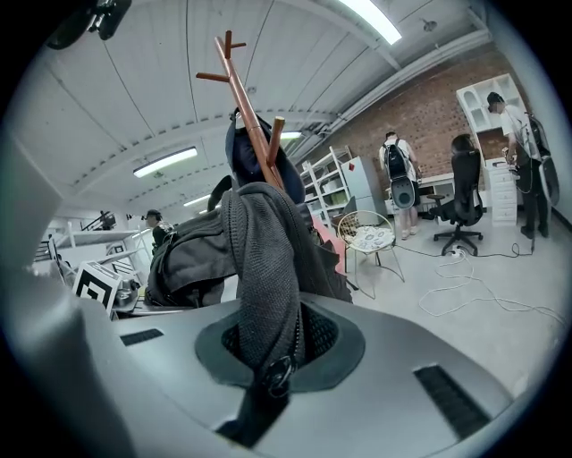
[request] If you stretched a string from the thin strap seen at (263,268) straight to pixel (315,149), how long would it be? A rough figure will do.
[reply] 4.5 m
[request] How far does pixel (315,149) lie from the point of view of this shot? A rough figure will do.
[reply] 3.8 m.
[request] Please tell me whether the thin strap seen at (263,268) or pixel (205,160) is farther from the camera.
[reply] I'd go with pixel (205,160).
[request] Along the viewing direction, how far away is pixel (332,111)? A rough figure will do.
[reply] Estimated at 2.6 m.
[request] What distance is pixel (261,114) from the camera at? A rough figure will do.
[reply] About 2.1 m from the camera.
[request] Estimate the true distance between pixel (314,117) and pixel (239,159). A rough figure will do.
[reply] Roughly 3.3 m in a straight line.
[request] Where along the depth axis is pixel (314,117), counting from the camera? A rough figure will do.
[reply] Depth: 2.5 m.
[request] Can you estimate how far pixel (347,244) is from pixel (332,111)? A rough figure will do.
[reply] About 3.3 m.
